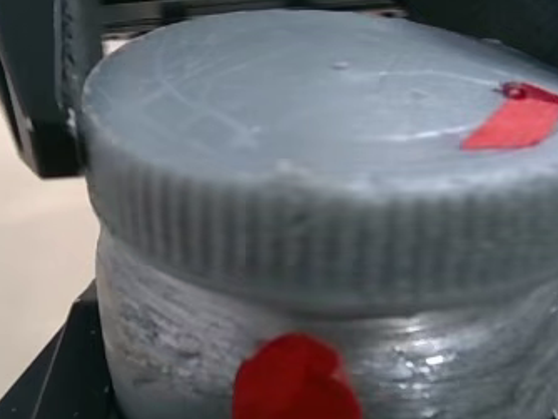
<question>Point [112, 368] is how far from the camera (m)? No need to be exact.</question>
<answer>0.06 metres</answer>
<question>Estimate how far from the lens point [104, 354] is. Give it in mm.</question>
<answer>67 millimetres</answer>
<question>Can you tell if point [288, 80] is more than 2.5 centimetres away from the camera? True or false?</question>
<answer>true</answer>
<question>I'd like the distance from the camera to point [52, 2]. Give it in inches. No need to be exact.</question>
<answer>3 inches</answer>
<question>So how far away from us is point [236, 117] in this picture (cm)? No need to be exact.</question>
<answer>6 centimetres</answer>
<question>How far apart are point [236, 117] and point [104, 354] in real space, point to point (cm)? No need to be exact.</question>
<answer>3 centimetres</answer>
